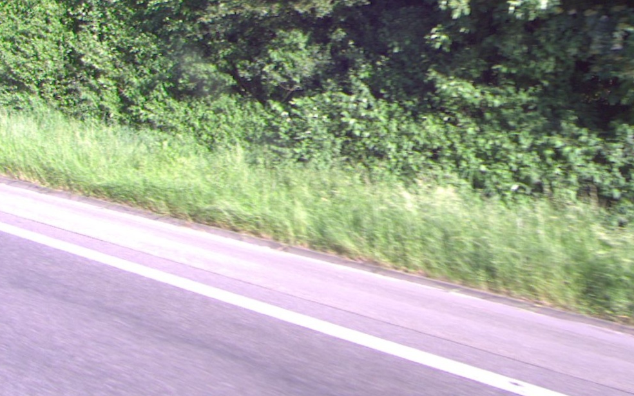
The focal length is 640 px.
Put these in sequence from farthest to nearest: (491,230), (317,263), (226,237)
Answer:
1. (226,237)
2. (317,263)
3. (491,230)

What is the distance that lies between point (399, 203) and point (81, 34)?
43.1ft

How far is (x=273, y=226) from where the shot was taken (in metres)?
9.85

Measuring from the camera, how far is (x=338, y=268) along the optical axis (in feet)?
28.6

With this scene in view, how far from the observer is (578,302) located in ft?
24.7

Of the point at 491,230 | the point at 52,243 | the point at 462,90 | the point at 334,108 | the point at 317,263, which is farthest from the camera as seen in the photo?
the point at 334,108

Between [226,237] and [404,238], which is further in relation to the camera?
[226,237]

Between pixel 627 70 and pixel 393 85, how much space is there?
14.8ft

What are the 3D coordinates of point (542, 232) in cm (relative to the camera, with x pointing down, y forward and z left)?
(44, 818, -292)

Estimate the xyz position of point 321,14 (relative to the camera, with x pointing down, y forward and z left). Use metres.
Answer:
(-3.78, 13.39, -0.11)

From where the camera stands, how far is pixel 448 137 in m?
12.0

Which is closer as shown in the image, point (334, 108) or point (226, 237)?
point (226, 237)

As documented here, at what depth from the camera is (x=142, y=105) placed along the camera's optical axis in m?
17.0

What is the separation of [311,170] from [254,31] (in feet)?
12.9

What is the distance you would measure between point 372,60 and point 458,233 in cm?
585

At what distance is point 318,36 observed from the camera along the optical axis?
14565mm

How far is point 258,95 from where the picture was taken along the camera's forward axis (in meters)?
15.9

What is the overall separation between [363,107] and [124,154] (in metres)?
5.45

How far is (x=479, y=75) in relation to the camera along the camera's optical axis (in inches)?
462

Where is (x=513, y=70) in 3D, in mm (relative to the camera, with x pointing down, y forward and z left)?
(-2221, 11257, -3561)

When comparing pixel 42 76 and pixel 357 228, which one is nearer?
pixel 357 228

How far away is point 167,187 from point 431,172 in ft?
15.9

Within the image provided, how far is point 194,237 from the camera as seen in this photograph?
963cm
